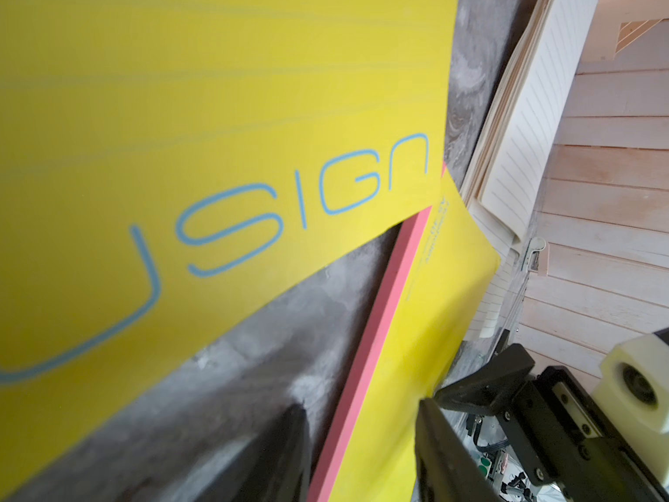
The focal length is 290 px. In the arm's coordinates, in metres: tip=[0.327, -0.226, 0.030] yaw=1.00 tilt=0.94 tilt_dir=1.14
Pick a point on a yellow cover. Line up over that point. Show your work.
Yellow cover: pixel (450, 276)
Going straight down, the gripper lands at: (325, 387)
Error right in the image ~ 0.102 m
Error up in the image ~ 0.002 m
Image right, in the arm's axes = (cos(yaw), sin(yaw)) = (cos(1.00), sin(1.00)) = (0.540, 0.841)
Image up, in the arm's axes = (-sin(yaw), cos(yaw)) = (-0.841, 0.540)
Move = error right * image right + error up * image up = 0.102 * (0.540, 0.841) + 0.002 * (-0.841, 0.540) = (0.053, 0.087) m
New position = tip + move = (0.327, -0.226) + (0.053, 0.087) = (0.380, -0.139) m
Length of the move = sqrt(0.053**2 + 0.087**2) = 0.102 m
Lined up already (within 0.02 m)? 0.102 >= 0.02, so no
